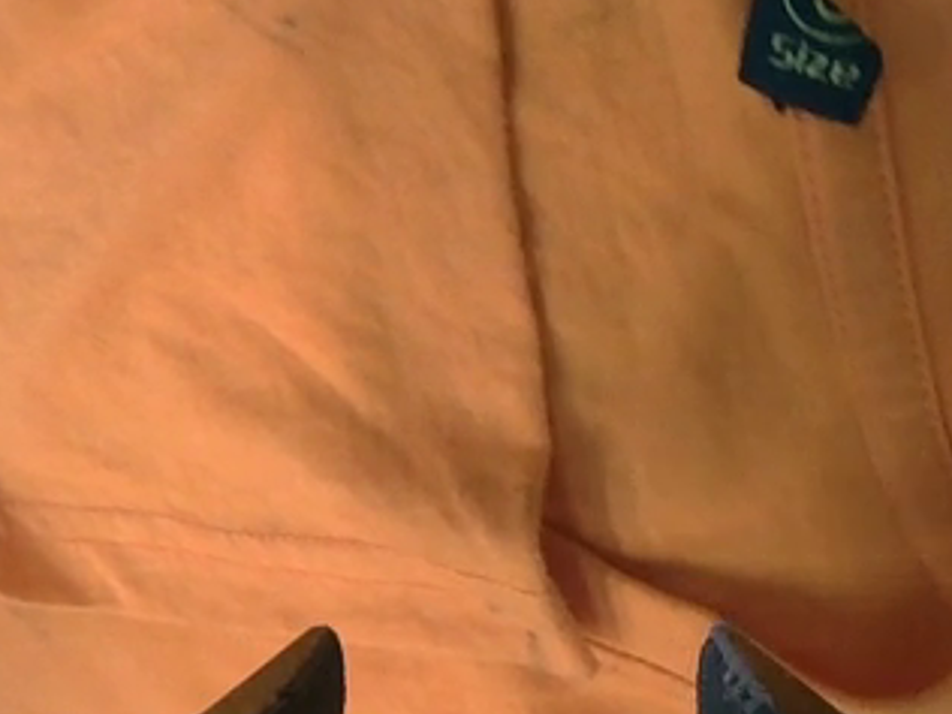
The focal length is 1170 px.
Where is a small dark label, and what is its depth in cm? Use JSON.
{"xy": [808, 55], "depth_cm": 12.9}
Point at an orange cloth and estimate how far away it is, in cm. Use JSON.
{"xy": [254, 203], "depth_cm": 17.6}
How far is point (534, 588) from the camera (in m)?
0.18
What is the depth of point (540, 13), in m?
0.15
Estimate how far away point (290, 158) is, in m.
0.17
